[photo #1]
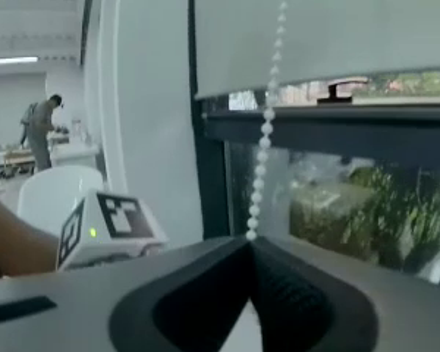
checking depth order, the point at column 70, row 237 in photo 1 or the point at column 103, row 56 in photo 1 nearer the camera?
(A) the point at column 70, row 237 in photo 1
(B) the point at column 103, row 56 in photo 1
A
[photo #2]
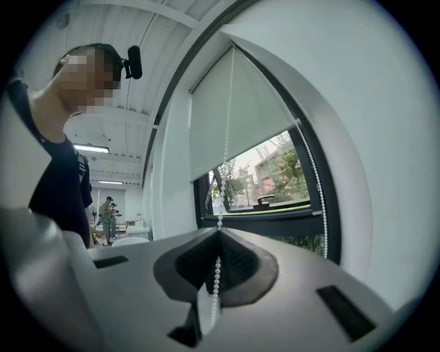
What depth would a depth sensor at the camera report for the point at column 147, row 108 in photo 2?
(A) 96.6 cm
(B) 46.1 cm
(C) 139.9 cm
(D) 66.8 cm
C
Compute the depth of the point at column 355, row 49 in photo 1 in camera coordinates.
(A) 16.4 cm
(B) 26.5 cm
B
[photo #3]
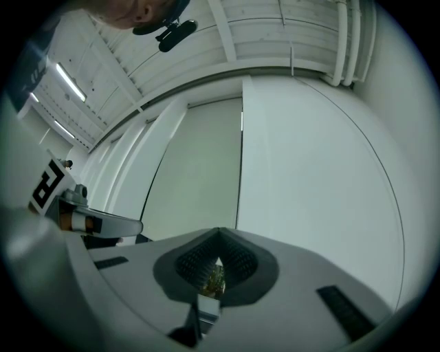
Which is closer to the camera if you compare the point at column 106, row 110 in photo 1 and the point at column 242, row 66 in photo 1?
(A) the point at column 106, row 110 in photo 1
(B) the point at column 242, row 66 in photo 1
B
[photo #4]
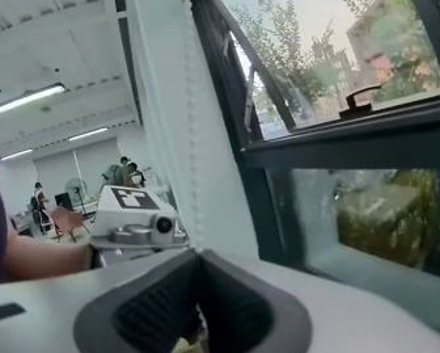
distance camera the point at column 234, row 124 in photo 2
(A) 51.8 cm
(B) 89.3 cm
A
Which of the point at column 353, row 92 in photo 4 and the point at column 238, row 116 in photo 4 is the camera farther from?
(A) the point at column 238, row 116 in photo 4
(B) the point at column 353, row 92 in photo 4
A
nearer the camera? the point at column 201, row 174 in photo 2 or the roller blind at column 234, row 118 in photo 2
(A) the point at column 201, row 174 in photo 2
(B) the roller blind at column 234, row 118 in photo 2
B
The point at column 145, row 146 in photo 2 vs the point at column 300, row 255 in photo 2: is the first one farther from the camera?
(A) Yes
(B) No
A
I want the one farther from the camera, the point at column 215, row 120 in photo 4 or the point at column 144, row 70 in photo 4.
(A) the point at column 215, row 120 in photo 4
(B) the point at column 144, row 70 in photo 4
B
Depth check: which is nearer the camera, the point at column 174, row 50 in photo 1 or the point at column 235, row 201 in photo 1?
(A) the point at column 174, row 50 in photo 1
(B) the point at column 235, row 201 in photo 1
A
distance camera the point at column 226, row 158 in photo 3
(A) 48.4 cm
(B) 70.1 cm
B
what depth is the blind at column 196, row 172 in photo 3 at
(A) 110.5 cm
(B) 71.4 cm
B
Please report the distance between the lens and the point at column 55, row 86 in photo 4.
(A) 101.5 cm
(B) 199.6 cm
B
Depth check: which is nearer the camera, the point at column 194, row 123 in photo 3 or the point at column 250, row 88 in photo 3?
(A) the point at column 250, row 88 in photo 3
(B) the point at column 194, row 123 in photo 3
A
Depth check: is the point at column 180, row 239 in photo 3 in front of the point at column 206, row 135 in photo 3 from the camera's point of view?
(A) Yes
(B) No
A
